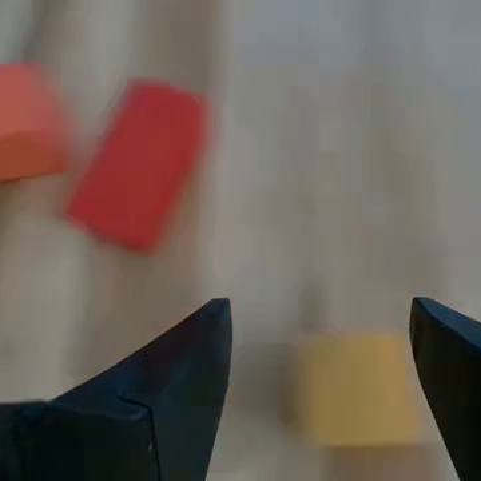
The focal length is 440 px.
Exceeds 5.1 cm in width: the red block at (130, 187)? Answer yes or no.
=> No.
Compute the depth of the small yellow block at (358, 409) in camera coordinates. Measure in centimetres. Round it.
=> 14 cm, roughly.
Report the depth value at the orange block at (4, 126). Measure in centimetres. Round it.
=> 14 cm from the camera.
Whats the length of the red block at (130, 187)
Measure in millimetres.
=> Maybe 61 mm.
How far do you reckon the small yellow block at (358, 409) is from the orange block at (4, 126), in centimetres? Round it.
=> About 15 cm, straight-line.
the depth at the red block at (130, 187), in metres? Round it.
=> The red block at (130, 187) sits about 0.15 m away.
